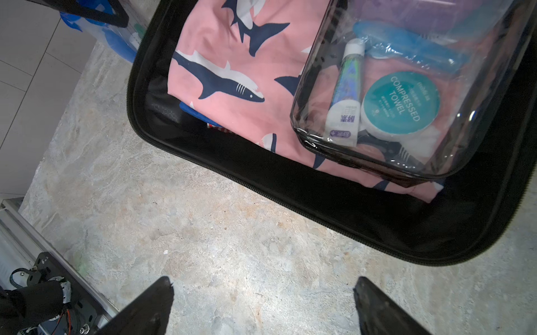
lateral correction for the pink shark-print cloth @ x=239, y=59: left
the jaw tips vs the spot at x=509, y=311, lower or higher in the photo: higher
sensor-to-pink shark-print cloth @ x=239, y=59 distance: 22.7 cm
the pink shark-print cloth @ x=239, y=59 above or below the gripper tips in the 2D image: above
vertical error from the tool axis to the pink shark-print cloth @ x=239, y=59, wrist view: up: 10.7 cm
